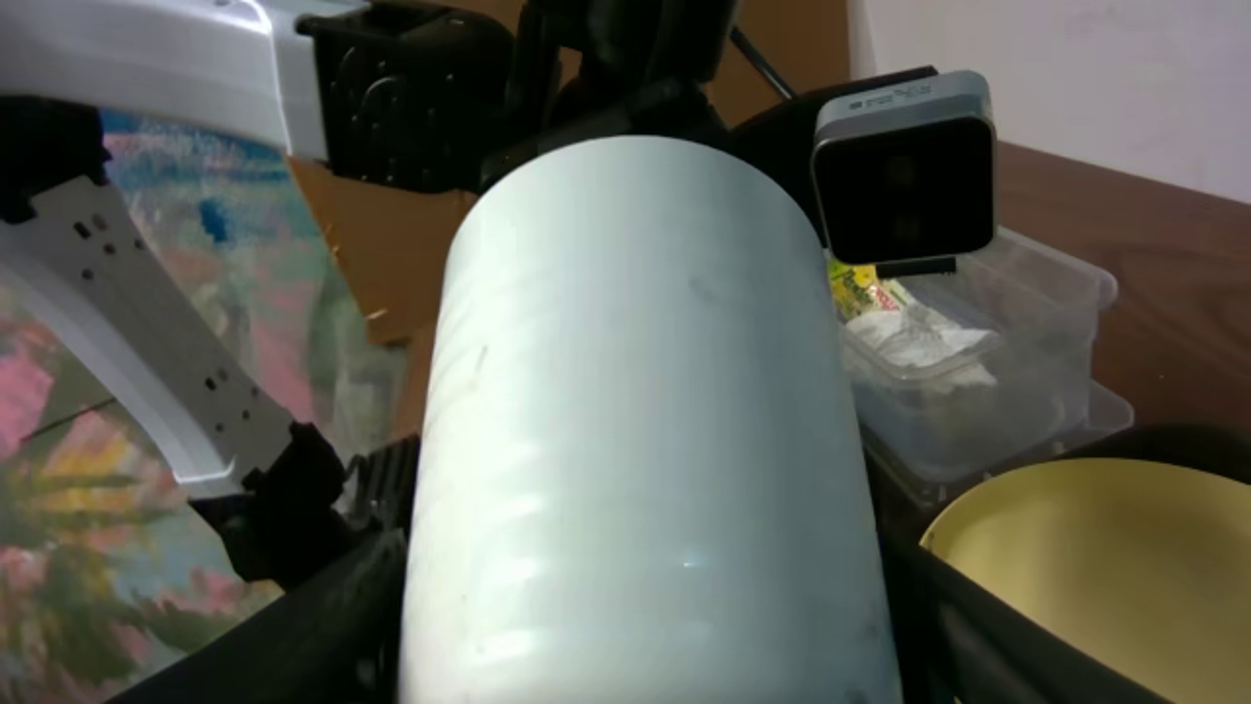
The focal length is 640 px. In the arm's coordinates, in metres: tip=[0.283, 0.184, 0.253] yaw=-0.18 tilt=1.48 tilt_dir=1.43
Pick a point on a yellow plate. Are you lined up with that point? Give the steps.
Yellow plate: at (1105, 540)
Where the gripper would land if lowered vertically: (618, 582)
Error right in the image ≈ 0.162 m
Error up in the image ≈ 0.169 m
Image right, in the arm's axes = (cos(yaw), sin(yaw)) = (cos(-0.18), sin(-0.18)) = (0.984, -0.179)
Image up, in the arm's axes = (-sin(yaw), cos(yaw)) = (0.179, 0.984)
Move = error right × image right + error up × image up = 0.162 × (0.984, -0.179) + 0.169 × (0.179, 0.984) = (0.190, 0.137) m
Target = tip + move = (0.283, 0.184) + (0.190, 0.137) = (0.473, 0.321) m
Length of the move = √(0.190² + 0.137²) = 0.234 m
Lined up (within 0.02 m)? 0.234 ≥ 0.02, so no
